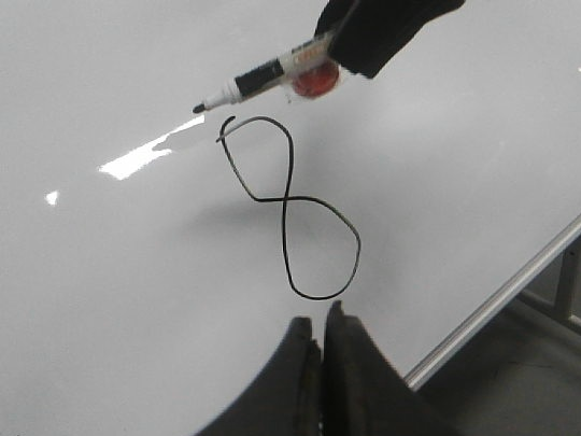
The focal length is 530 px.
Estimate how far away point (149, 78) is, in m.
0.36
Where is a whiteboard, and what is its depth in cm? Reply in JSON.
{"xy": [139, 300], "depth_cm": 35.8}
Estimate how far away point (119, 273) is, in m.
0.35
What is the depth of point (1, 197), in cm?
32.4
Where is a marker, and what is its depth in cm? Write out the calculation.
Location: (307, 56)
Edges: (194, 112), (328, 45)
Size in pixels = √((328 - 194)² + (112 - 45)²) = 150 px
True size ≈ 9.0 cm
Distance = focal length × true size / size in pixels = 530 × 9.0 / 150 = 31.8 cm
